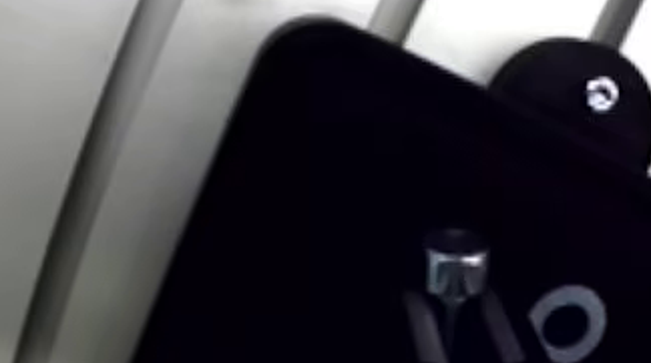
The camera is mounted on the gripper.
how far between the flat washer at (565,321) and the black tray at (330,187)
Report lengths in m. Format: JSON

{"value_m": 0.073}

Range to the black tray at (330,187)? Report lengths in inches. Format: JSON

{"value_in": 6.8}

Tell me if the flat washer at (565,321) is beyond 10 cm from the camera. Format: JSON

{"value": true}

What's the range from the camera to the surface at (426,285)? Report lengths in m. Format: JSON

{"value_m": 0.169}

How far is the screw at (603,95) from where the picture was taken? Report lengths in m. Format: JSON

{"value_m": 0.173}

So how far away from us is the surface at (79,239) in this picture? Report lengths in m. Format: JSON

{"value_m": 0.188}

